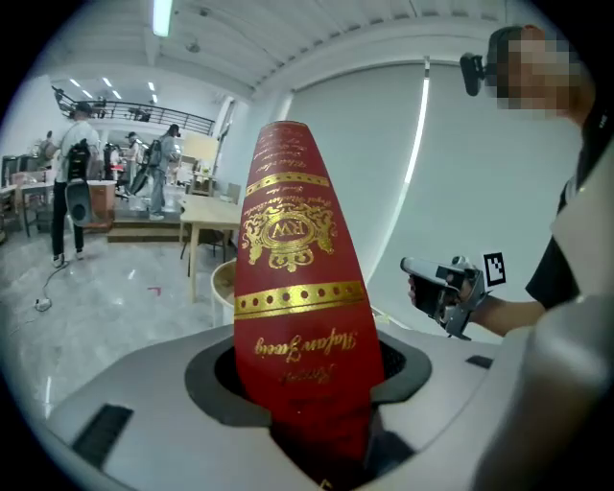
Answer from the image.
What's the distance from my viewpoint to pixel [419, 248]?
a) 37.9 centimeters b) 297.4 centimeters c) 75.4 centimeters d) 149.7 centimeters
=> c
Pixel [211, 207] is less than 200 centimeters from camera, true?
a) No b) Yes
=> b
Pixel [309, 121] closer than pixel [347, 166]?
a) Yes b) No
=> b
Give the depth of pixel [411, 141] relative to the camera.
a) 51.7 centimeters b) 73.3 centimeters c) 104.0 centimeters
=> b
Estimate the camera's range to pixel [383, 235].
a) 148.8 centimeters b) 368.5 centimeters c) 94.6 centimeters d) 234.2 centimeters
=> c
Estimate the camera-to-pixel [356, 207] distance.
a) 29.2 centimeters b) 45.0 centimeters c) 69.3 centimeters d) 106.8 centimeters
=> d
